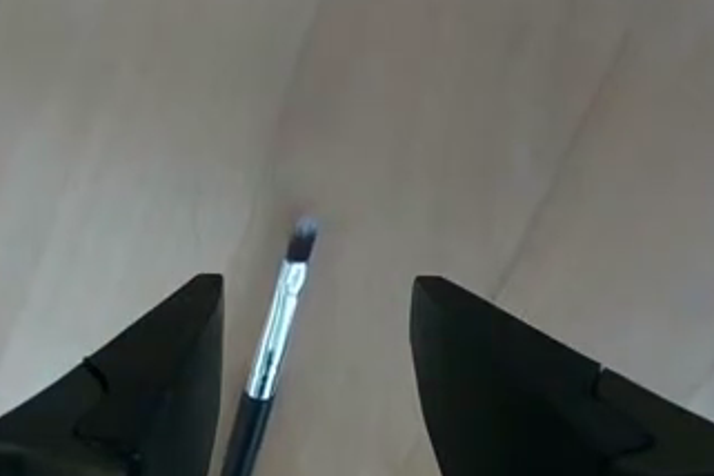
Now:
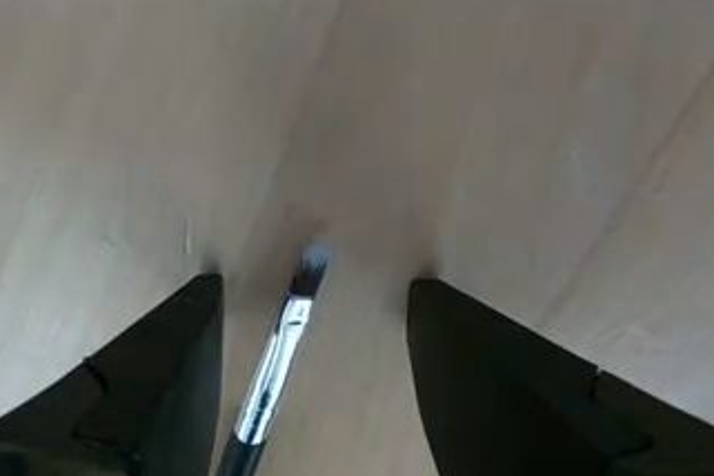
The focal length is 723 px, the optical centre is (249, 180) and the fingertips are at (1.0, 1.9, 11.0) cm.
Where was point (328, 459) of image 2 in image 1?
[328, 413]
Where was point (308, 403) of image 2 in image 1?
[308, 364]
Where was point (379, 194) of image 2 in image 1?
[352, 177]
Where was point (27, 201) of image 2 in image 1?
[60, 199]
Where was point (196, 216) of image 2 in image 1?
[203, 204]
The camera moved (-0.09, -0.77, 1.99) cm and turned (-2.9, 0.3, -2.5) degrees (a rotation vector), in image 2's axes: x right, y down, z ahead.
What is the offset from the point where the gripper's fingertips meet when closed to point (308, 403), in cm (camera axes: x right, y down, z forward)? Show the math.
Same point in image 1: (308, 364)
Lens distortion: small
Corrected for the turn = (308, 364) rotated by (2.9, -0.3, 2.5) degrees = (296, 328)
Parallax in y = 328 - 403 = -75 px
Pixels from centre = 328 - 180 = 148 px
Depth = (focal length · move down - pixels from centre · move ahead) / parallax = (723 · (-0.77) - 148 · 1.99) / (-75) = (-556.71 - 294.52) / (-75) = -851.23 / (-75) = 11.3 cm
Right of the camera = (x - centre x) · depth / focal length = (308 - 249) · 11.3 / 723 = 0.9 cm
Down from the camera = (y - centre y) · depth / focal length = (403 - 180) · 11.3 / 723 = 3.5 cm
Offset = (right, down, depth) - fingertips = (0.9, 3.5, 11.3) - (1.0, 1.9, 11.0) = (-0.1, 1.6, 0.3) cm
Between the fingers? maybe
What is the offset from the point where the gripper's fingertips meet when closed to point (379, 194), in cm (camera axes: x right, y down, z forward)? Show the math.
Same point in image 1: (352, 177)
Lens distortion: small
Corrected for the turn = (352, 177) rotated by (2.9, -0.3, 2.5) degrees = (349, 145)
Parallax in y = 145 - 194 = -49 px
Pixels from centre = 145 - 180 = -35 px
Depth = (focal length · move down - pixels from centre · move ahead) / parallax = (723 · (-0.77) - (-35) · 1.99) / (-49) = (-556.71 - (-69.65)) / (-49) = -487.06 / (-49) = 9.9 cm
Right of the camera = (x - centre x) · depth / focal length = (379 - 249) · 9.9 / 723 = 1.8 cm
Down from the camera = (y - centre y) · depth / focal length = (194 - 180) · 9.9 / 723 = 0.2 cm
Offset = (right, down, depth) - fingertips = (1.8, 0.2, 9.9) - (1.0, 1.9, 11.0) = (0.8, -1.7, -1.1) cm
Between the fingers? no
